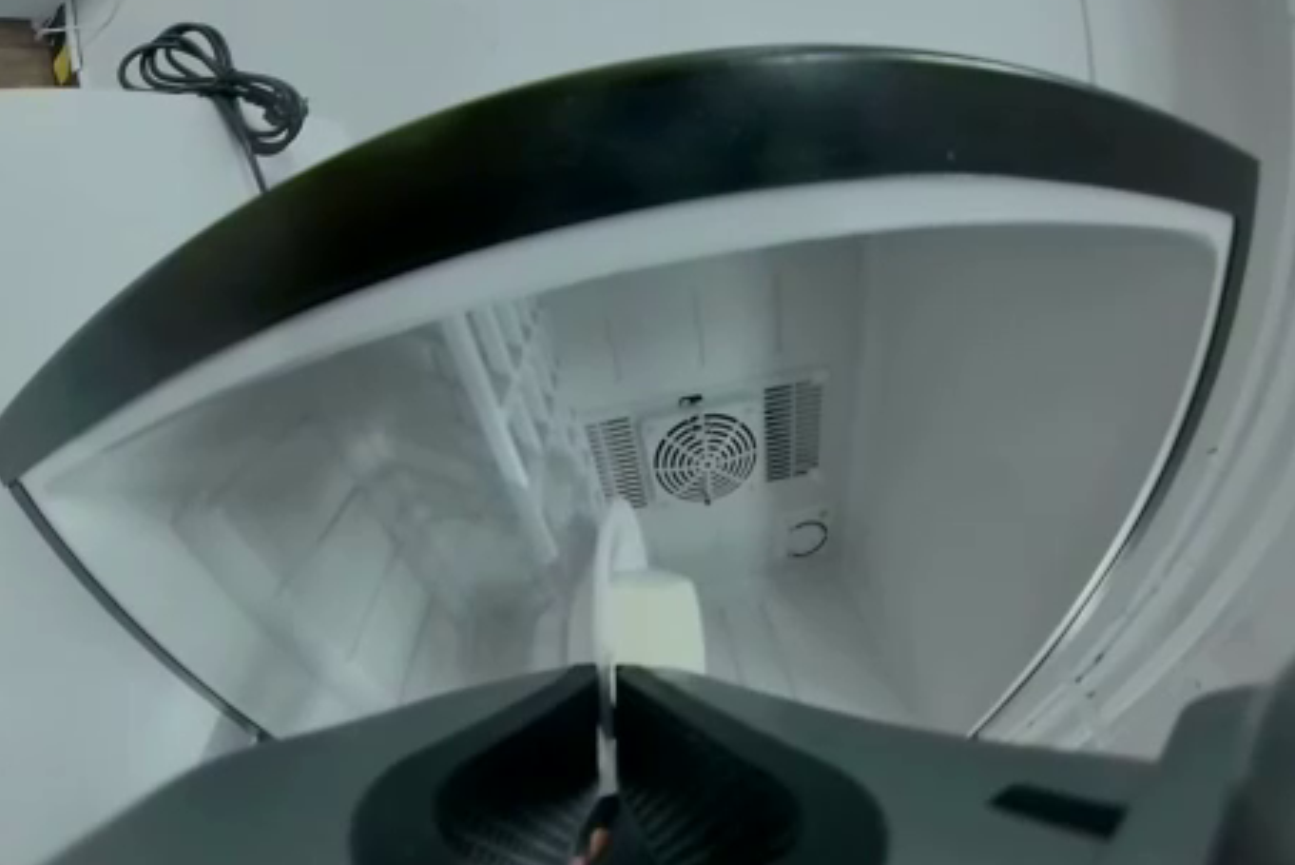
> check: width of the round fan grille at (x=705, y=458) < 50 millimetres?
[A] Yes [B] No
B
